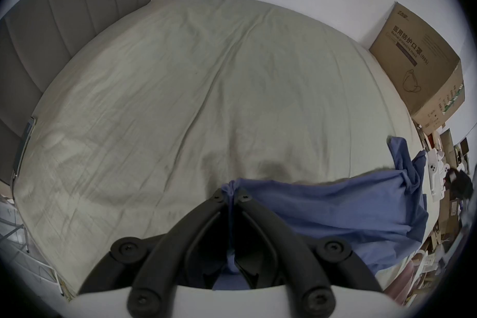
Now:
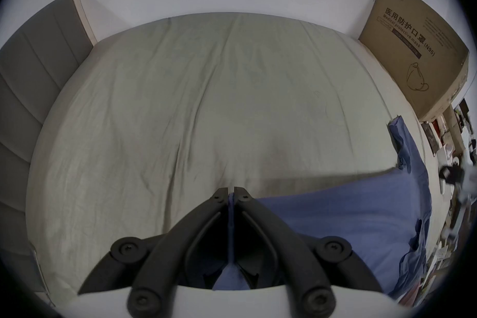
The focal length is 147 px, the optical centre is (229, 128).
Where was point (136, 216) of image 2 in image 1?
[202, 60]
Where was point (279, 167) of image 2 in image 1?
[295, 62]
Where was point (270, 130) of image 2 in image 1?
[290, 50]
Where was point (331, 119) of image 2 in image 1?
[328, 62]
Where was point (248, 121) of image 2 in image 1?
[278, 44]
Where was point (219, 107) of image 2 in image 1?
[262, 35]
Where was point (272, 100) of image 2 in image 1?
[292, 42]
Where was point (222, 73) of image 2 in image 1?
[264, 26]
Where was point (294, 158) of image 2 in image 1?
[303, 63]
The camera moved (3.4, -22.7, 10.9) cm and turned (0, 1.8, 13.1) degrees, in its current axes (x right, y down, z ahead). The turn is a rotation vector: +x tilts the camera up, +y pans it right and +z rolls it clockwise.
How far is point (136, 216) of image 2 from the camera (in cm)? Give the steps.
Match in image 1: (202, 60)
Lens distortion: too large to triangulate
Estimated depth ≈ 14.3 cm
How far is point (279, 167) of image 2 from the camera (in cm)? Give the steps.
Match in image 1: (295, 62)
Lens distortion: too large to triangulate
Estimated depth ≈ 18.3 cm
